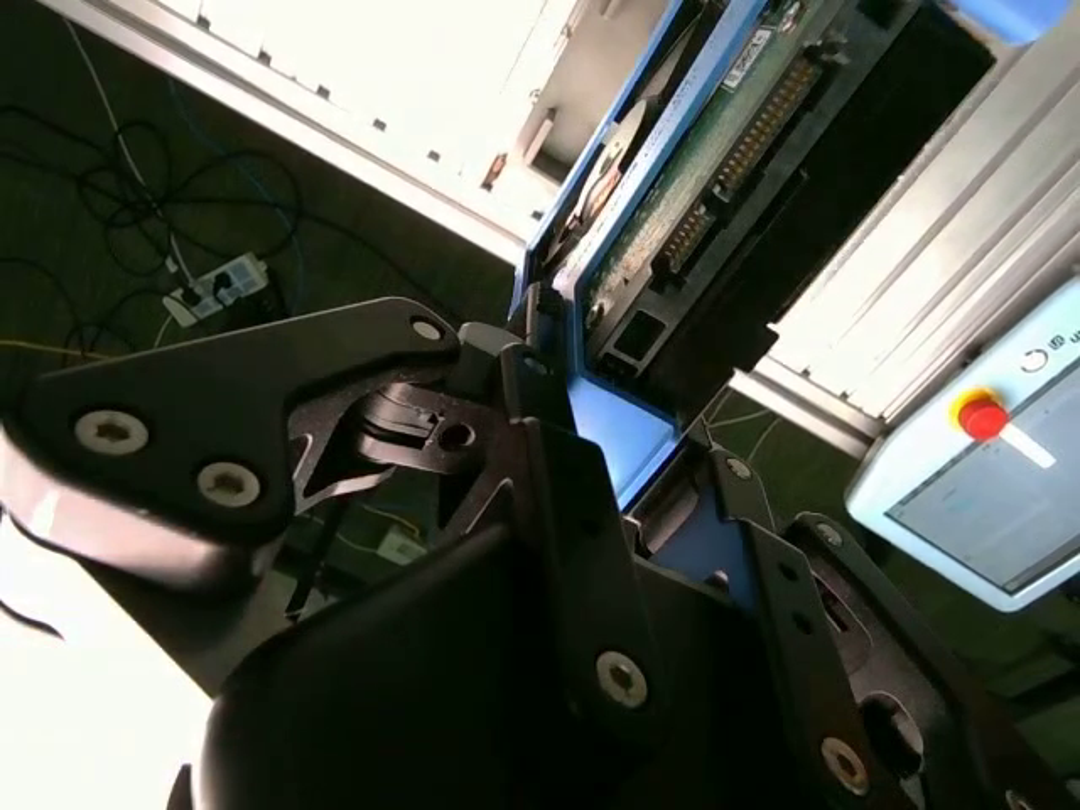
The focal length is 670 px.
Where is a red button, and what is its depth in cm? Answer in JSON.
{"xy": [981, 417], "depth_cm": 46.3}
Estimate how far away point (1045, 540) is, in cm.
54.4
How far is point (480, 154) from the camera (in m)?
0.441
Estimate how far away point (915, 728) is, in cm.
9.8
